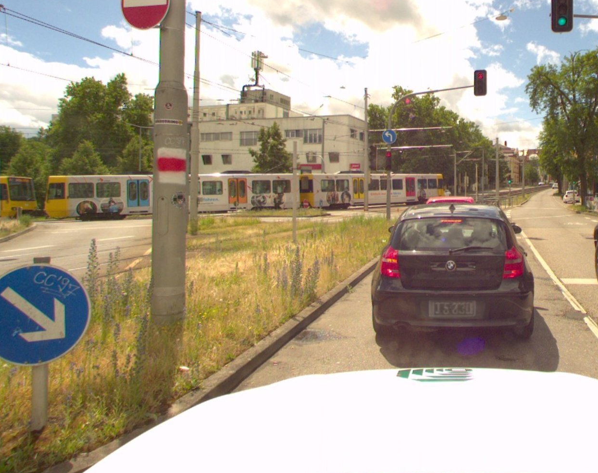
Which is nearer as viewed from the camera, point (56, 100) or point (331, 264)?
point (331, 264)

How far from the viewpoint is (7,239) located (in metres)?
20.1

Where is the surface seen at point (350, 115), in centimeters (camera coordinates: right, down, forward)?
(767, -1755, 6858)

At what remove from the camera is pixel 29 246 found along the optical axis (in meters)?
17.9

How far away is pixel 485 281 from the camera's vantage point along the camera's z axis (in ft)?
13.9

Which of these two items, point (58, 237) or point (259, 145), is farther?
point (259, 145)

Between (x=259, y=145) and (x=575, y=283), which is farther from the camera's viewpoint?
(x=259, y=145)

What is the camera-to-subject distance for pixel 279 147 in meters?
74.6

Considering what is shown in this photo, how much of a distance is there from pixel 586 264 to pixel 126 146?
74553 millimetres

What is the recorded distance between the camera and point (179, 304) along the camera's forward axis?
17.8ft

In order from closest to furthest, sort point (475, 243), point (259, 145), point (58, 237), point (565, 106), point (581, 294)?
point (475, 243), point (581, 294), point (58, 237), point (565, 106), point (259, 145)

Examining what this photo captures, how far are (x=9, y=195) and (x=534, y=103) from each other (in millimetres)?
39280

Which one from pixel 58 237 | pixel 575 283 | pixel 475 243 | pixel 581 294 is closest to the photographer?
pixel 475 243

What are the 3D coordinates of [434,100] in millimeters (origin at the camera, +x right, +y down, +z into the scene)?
(22165, -22047, 73164)

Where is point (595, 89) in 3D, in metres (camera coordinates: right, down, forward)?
(21.80, -10.68, 29.69)

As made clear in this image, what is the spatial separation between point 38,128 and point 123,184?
4889 centimetres

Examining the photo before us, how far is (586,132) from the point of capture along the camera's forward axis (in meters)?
30.6

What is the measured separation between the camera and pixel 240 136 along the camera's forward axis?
7823cm

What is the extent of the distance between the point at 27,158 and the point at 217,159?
23.1 m

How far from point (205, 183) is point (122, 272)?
31.1 m

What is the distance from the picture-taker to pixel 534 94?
1318 inches

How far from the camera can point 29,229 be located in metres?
24.5

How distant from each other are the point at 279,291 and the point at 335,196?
3814cm
